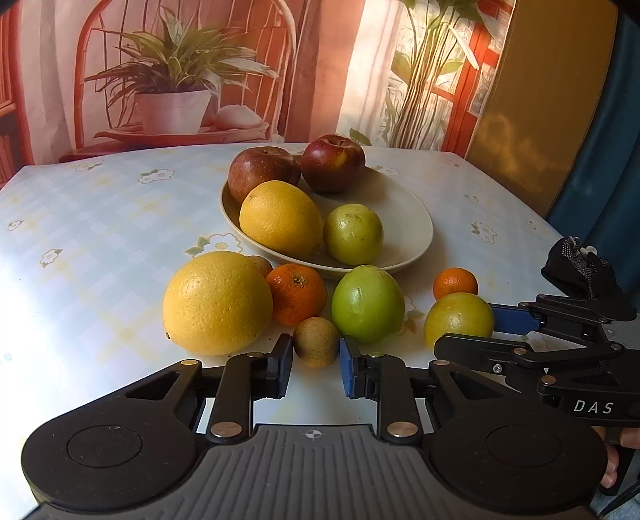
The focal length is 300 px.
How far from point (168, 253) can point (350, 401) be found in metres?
0.17

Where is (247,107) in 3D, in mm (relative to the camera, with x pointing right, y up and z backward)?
(-118, 285, -454)

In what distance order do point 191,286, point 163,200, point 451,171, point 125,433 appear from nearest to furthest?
point 125,433
point 191,286
point 163,200
point 451,171

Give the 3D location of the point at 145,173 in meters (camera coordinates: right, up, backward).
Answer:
(-0.199, 0.115, -0.297)

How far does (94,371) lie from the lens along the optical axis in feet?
0.43

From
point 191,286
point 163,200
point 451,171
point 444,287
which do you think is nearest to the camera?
point 191,286

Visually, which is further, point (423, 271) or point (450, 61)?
point (450, 61)

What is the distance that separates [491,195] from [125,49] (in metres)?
0.64

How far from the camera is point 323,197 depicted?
0.29 metres

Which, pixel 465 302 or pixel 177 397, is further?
pixel 465 302

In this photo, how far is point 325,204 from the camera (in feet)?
0.94

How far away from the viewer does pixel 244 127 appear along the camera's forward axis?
47.9cm

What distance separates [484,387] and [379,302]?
0.253 feet

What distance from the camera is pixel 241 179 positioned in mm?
221

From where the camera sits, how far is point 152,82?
36.4 cm

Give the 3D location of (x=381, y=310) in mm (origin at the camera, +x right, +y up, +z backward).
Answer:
(33, -19, -145)

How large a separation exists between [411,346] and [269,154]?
0.589 ft

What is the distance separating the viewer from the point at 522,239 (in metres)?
0.32

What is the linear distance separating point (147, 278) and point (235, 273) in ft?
0.32

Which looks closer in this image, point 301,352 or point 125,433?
point 125,433

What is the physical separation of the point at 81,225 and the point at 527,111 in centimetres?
88.2

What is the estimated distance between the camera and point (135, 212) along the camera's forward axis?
0.24 meters

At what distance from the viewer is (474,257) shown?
0.885 feet
